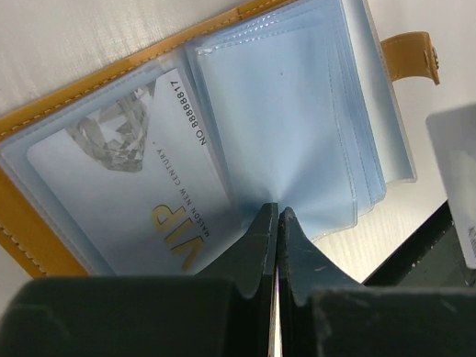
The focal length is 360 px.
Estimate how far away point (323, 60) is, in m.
0.14
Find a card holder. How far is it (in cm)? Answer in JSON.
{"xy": [90, 167], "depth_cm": 10.6}
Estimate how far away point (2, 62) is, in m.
0.10
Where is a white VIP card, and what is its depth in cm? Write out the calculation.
Location: (129, 169)
Endpoints: (79, 225), (210, 156)
Size in pixels = sqrt((210 - 79)^2 + (225 - 156)^2) = 148 px
Physical size: about 4.7 cm
Depth = focal length * physical size / size in pixels = 360 * 4.7 / 148 = 11.4 cm
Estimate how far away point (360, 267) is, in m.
0.21
